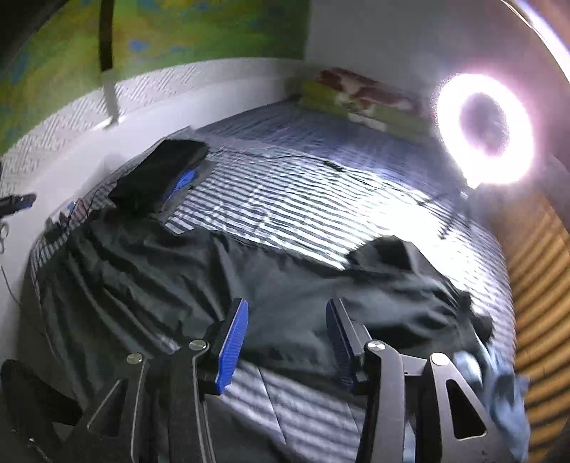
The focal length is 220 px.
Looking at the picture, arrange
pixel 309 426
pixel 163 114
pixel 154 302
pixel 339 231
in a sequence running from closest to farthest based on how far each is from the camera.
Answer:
pixel 309 426, pixel 154 302, pixel 339 231, pixel 163 114

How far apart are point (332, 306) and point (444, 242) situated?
1.684 ft

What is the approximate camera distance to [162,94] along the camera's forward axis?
0.62m

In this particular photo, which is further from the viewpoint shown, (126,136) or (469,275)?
(126,136)

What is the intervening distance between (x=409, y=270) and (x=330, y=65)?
4.638 ft

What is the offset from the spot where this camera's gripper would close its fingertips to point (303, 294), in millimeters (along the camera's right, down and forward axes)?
(27, 43, 221)

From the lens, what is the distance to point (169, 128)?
74.6 cm

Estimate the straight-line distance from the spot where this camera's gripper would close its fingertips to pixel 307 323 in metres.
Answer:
0.21

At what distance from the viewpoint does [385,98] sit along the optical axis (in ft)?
2.94

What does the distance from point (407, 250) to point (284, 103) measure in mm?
1303

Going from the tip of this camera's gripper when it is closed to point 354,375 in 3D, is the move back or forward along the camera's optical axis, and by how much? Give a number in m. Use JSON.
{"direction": "back", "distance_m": 0.064}

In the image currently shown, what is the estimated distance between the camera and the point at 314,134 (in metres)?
0.83

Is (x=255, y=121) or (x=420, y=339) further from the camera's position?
(x=255, y=121)

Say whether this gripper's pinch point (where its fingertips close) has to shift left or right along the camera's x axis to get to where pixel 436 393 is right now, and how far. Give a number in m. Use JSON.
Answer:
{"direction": "right", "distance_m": 0.045}

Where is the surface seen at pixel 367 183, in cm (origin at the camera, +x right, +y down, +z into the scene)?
(23.7, -18.2, 58.9)

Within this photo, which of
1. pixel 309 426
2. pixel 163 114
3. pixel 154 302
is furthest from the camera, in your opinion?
pixel 163 114

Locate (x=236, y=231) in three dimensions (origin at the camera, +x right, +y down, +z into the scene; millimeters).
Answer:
(-101, -29, 440)

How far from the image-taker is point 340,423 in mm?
222

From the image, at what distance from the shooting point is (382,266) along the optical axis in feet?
1.21

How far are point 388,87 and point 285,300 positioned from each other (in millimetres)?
1253

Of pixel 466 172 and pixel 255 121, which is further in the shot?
pixel 255 121

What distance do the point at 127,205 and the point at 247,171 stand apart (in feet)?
1.12

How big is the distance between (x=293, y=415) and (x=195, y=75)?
113.7 centimetres

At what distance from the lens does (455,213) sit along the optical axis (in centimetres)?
54.0

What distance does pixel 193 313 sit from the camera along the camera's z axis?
31.8 centimetres

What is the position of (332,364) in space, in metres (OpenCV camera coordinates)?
(0.067, 0.169, 0.275)

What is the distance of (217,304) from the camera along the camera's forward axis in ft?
1.09
